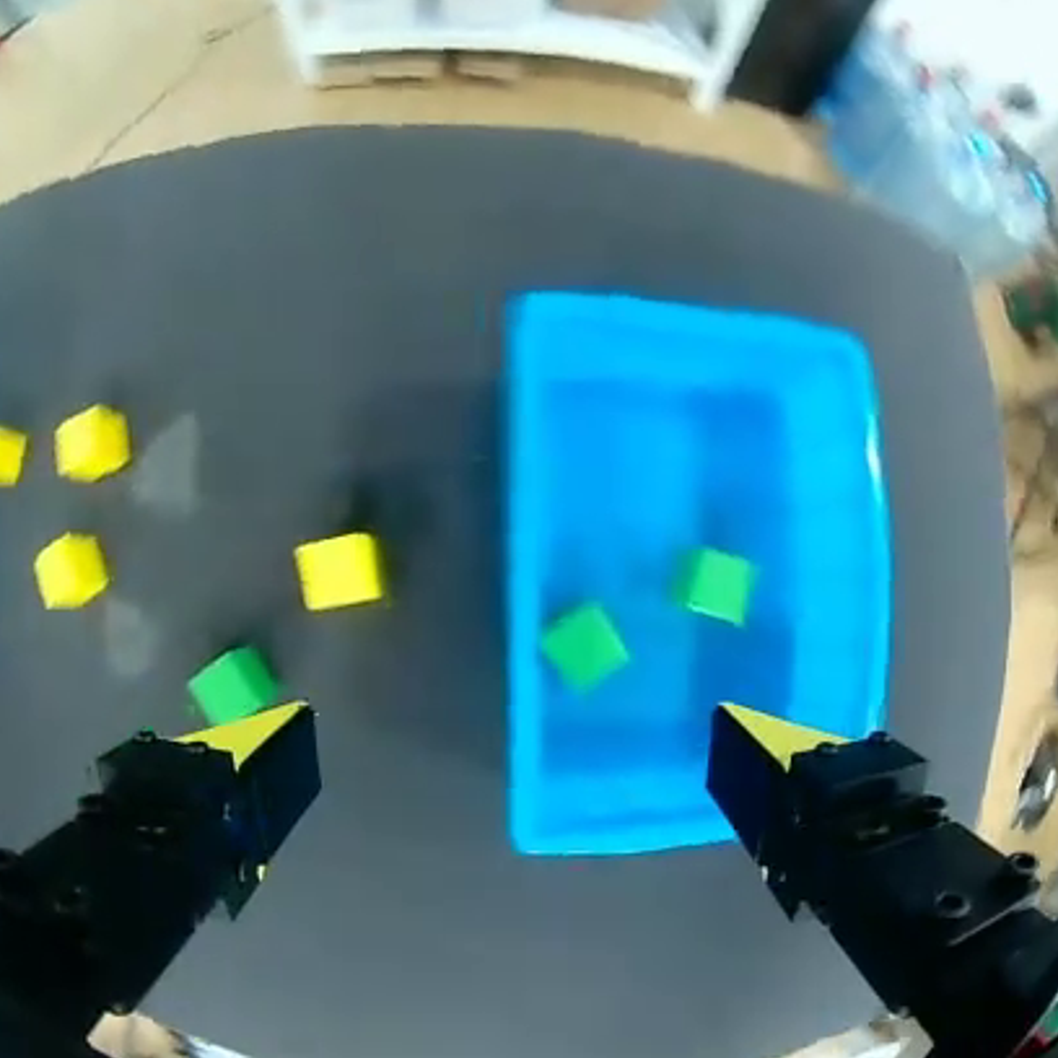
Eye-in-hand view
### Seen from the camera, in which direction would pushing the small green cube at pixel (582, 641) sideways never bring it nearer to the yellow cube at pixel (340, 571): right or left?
Right

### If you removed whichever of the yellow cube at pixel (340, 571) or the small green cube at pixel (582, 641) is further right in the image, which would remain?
The yellow cube

